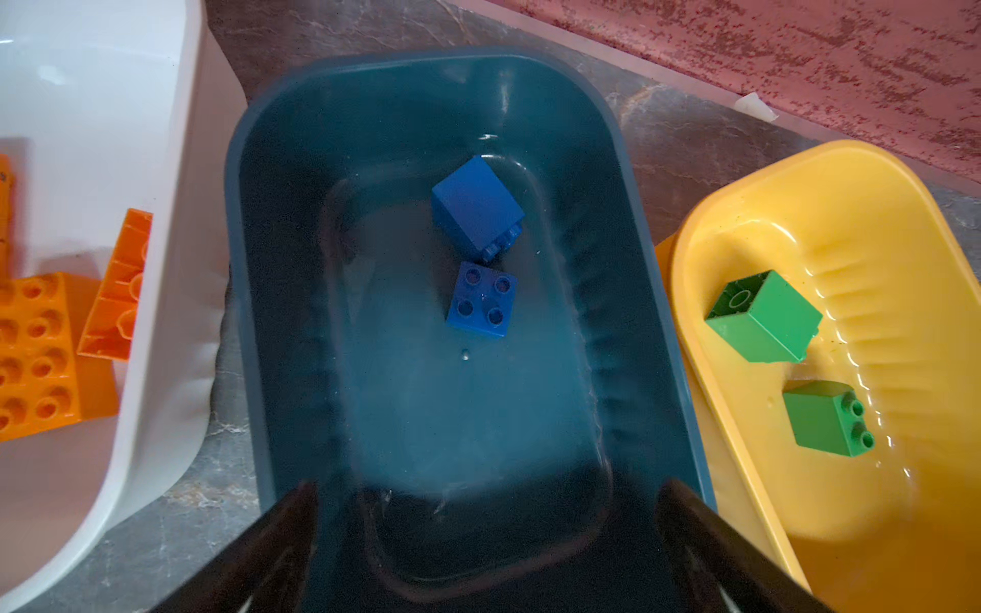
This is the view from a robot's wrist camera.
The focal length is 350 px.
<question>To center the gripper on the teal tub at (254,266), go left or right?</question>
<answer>That's left.</answer>
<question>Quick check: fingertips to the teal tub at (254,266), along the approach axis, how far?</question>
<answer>61 millimeters.</answer>
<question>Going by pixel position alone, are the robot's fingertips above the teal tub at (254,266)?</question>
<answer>No.</answer>
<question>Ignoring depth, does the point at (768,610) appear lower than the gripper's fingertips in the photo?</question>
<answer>Yes.</answer>
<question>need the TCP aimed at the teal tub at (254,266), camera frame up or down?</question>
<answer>In the picture, up.</answer>
